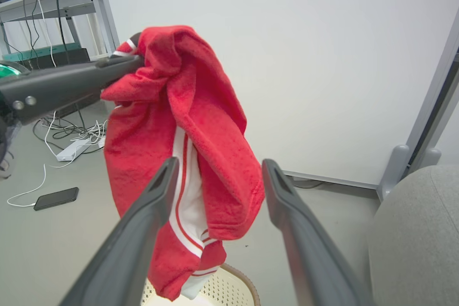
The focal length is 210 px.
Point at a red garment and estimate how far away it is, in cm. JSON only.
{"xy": [182, 121], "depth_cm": 12.5}
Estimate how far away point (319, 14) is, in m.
0.509
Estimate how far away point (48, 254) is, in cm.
64.0
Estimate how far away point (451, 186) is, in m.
0.313
